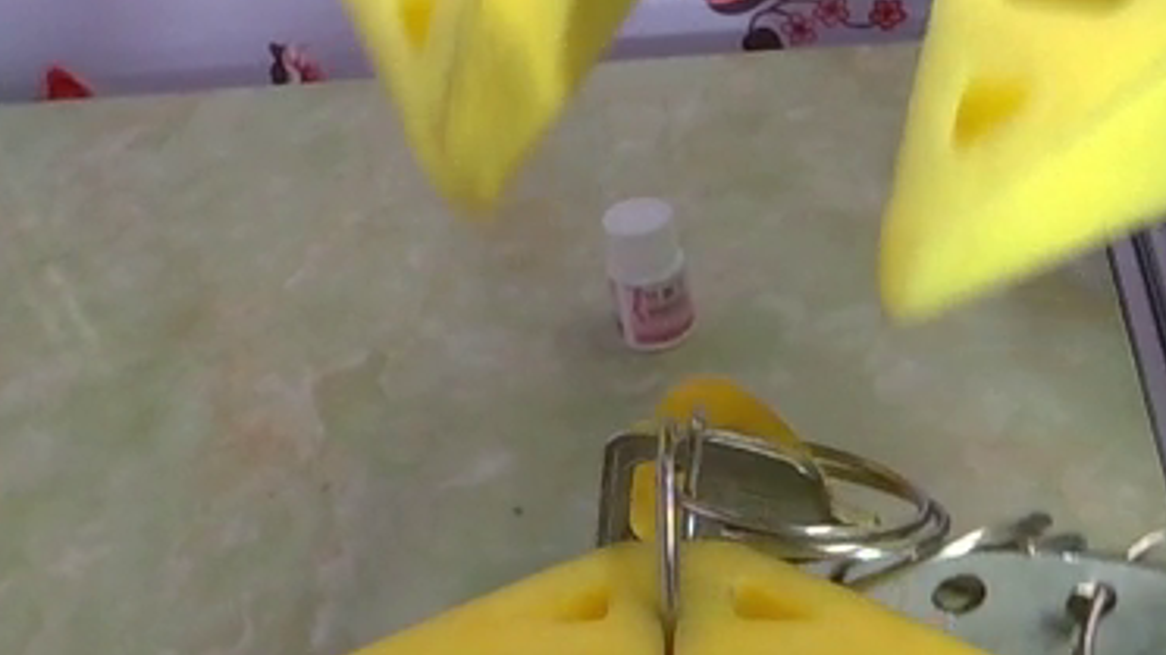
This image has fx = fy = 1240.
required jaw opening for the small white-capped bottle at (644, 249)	0.029 meters
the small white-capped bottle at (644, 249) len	0.056 meters
